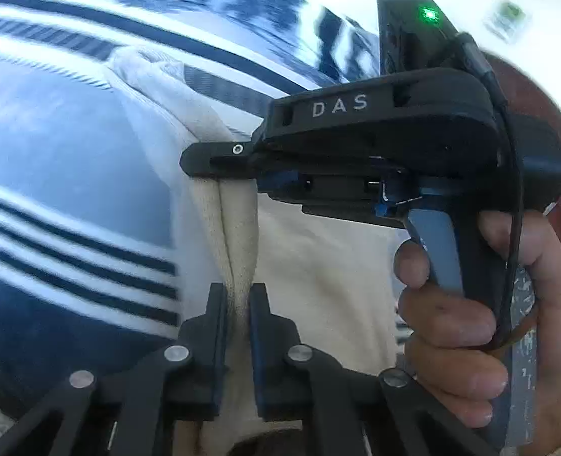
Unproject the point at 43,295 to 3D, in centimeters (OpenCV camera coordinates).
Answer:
(-21.3, 6.6, 21.8)

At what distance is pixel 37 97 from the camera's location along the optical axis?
0.309 m

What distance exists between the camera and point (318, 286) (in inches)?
14.91

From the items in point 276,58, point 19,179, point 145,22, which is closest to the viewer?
point 19,179

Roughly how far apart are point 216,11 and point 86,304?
3.143 ft

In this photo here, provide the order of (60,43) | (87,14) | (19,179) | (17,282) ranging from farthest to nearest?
(87,14)
(60,43)
(19,179)
(17,282)

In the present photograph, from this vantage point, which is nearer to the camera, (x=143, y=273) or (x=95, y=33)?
(x=143, y=273)

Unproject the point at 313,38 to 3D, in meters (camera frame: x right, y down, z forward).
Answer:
(0.133, -0.646, 0.924)

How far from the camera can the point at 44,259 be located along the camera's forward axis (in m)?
0.234

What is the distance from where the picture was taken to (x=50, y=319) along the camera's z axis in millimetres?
213

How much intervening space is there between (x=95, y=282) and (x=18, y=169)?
0.165 metres

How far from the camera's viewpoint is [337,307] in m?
0.379

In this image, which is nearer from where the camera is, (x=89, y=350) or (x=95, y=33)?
(x=89, y=350)

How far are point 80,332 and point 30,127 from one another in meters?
0.268

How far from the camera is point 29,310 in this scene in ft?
0.667

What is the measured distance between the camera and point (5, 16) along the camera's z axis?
13.43 inches

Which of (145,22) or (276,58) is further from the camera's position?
(276,58)

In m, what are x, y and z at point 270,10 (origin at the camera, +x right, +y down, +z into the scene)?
(-0.009, -0.726, 0.863)

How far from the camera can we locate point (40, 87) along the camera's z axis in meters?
0.320

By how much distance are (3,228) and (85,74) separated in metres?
0.306

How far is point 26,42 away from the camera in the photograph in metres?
0.345

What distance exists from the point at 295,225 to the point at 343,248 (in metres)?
0.080

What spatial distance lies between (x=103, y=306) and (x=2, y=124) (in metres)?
0.277
